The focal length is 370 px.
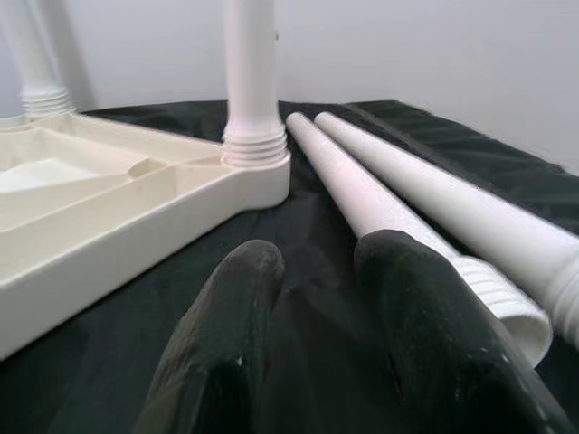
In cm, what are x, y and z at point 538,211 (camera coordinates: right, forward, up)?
(15.1, 22.2, 0.0)

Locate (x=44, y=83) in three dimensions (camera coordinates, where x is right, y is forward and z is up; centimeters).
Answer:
(-27.3, 40.8, 14.2)

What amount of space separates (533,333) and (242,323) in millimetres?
82

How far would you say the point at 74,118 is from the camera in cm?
36.3

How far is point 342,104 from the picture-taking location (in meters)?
0.517

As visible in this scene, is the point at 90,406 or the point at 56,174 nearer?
the point at 90,406

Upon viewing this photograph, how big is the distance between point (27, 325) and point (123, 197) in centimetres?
9.2

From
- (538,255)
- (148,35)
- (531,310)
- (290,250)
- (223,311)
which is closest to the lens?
(223,311)

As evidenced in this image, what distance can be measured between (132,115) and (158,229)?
338mm

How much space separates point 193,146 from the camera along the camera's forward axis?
0.254 metres

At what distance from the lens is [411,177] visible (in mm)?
209

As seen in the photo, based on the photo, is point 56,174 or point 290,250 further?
point 56,174

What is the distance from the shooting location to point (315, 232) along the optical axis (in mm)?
210

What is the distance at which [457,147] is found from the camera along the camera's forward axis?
33.6cm

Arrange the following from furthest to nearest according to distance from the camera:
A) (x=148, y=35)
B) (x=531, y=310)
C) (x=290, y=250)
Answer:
(x=148, y=35) → (x=290, y=250) → (x=531, y=310)

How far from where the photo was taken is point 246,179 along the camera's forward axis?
0.225 meters

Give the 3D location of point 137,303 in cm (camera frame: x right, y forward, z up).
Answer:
(-6.7, 16.1, -4.0)

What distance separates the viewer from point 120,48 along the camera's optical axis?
471 mm

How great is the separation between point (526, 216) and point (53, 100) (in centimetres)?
45.9

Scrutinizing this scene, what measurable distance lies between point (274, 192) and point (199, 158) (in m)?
0.058

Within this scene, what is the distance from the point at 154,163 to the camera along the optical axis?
27.6 cm

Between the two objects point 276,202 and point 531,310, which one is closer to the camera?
point 531,310
